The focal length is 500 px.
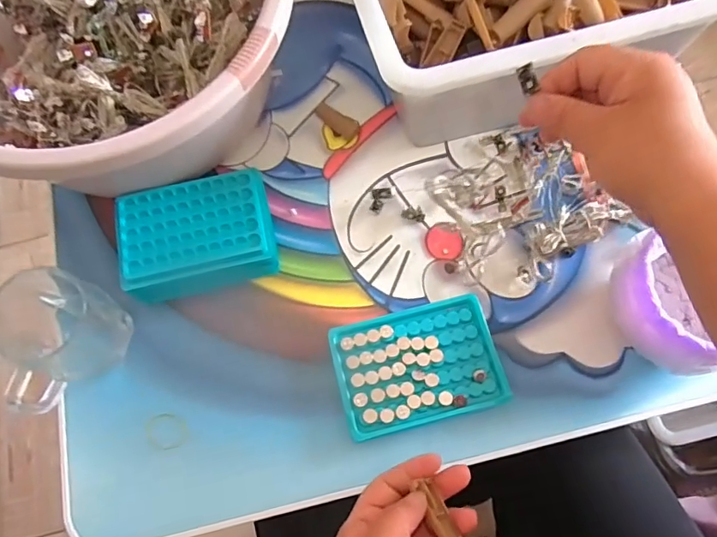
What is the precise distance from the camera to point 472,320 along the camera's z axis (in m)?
0.422

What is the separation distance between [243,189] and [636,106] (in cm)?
31.4

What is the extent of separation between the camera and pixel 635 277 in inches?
14.34

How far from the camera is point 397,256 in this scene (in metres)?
0.465

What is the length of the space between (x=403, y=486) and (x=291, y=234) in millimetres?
254

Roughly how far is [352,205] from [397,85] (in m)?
0.129

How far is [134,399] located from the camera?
0.413 meters

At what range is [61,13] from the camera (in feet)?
1.631

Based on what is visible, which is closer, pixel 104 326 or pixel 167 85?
pixel 104 326

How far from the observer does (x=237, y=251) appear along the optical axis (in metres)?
0.433

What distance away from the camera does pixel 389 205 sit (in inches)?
18.82

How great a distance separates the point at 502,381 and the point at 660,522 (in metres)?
0.203

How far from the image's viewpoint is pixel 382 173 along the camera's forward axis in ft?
1.650

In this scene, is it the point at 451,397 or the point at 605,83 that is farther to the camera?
the point at 451,397

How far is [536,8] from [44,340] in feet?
1.603

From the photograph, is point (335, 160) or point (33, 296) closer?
point (33, 296)

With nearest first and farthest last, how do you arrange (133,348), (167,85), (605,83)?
1. (605,83)
2. (133,348)
3. (167,85)

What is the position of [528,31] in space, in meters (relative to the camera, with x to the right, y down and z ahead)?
(0.138, -0.190, 0.415)

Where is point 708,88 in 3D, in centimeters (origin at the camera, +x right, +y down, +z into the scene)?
(80.8, -41.0, 116.4)

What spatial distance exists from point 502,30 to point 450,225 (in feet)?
0.535

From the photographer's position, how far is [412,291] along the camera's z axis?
0.451 meters

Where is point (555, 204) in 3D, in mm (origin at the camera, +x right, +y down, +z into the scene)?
(181, -58, 459)

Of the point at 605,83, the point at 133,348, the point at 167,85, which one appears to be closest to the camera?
the point at 605,83
